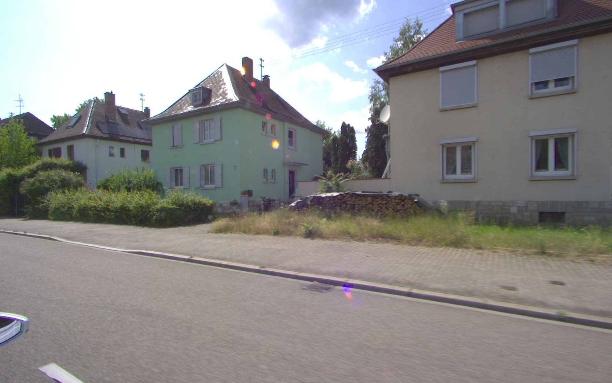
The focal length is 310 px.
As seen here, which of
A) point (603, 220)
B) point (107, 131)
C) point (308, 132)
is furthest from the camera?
point (107, 131)

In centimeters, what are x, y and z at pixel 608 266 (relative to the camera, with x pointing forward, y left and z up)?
(630, -609, -134)

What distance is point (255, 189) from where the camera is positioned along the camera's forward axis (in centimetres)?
2108

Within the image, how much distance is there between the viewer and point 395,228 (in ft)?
31.9

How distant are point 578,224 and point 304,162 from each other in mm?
18545

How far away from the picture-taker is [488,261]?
686 centimetres

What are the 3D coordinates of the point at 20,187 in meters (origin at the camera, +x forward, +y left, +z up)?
(24.83, 22.68, 0.74)

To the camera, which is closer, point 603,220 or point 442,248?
point 442,248

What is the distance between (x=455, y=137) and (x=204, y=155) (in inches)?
617

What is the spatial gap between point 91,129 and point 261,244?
1139 inches

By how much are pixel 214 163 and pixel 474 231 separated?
1639 centimetres

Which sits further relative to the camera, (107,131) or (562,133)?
(107,131)

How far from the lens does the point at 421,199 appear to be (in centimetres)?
1150

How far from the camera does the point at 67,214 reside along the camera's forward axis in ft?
63.5

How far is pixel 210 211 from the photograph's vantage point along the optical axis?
17.4 meters

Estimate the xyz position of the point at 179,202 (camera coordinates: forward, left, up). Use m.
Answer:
(15.75, 6.36, -0.23)

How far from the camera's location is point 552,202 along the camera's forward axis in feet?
38.4

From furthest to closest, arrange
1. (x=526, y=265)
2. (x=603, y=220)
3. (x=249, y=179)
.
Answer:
(x=249, y=179), (x=603, y=220), (x=526, y=265)

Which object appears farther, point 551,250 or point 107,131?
point 107,131

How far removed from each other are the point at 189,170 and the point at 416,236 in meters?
17.8

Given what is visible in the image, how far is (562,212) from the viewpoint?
11.6m

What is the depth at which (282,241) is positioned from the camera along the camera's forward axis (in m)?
10.0

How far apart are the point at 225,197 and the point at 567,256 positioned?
17.6 meters
